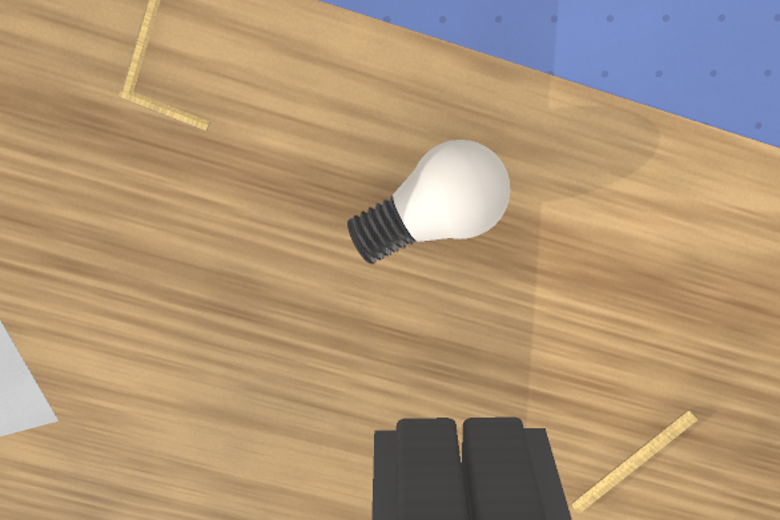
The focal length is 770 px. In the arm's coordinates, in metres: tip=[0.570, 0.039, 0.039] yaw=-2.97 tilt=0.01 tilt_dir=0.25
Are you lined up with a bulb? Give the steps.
Bulb: at (437, 201)
Where the gripper would land: (431, 192)
Error right in the image ≈ 0.002 m
Error up in the image ≈ -0.002 m
Image right, in the arm's axes = (cos(yaw), sin(yaw)) = (cos(-2.97), sin(-2.97)) = (-0.985, -0.171)
Image up, in the arm's axes = (-sin(yaw), cos(yaw)) = (0.171, -0.985)
Move = error right · image right + error up · image up = 0.002 · (-0.985, -0.171) + (-0.002) · (0.171, -0.985) = (-0.002, 0.002) m
Target = tip + move = (0.570, 0.039) + (-0.002, 0.002) = (0.568, 0.041) m
Length of the move = √((-0.002)² + 0.002²) = 0.003 m
Lined up (within 0.02 m)? 0.003 < 0.02, so yes
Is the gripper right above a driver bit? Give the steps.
Driver bit: at (635, 460)
Where the gripper would land: (431, 192)
Error right in the image ≈ 0.080 m
Error up in the image ≈ -0.117 m
Image right, in the arm's axes = (cos(yaw), sin(yaw)) = (cos(-2.97), sin(-2.97)) = (-0.985, -0.171)
Image up, in the arm's axes = (-sin(yaw), cos(yaw)) = (0.171, -0.985)
Move = error right · image right + error up · image up = 0.080 · (-0.985, -0.171) + (-0.117) · (0.171, -0.985) = (-0.099, 0.102) m
Target = tip + move = (0.570, 0.039) + (-0.099, 0.102) = (0.471, 0.141) m
Length of the move = √((-0.099)² + 0.102²) = 0.142 m
Lined up (within 0.02 m)? 0.142 ≥ 0.02, so no
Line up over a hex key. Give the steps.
Hex key: at (149, 23)
Where the gripper would land: (431, 192)
Error right in the image ≈ -0.084 m
Error up in the image ≈ 0.045 m
Image right, in the arm's axes = (cos(yaw), sin(yaw)) = (cos(-2.97), sin(-2.97)) = (-0.985, -0.171)
Image up, in the arm's axes = (-sin(yaw), cos(yaw)) = (0.171, -0.985)
Move = error right · image right + error up · image up = -0.084 · (-0.985, -0.171) + 0.045 · (0.171, -0.985) = (0.090, -0.030) m
Target = tip + move = (0.570, 0.039) + (0.090, -0.030) = (0.660, 0.009) m
Length of the move = √(0.090² + (-0.030)²) = 0.095 m
Lined up to begin with (within 0.02 m)? 0.095 ≥ 0.02, so no
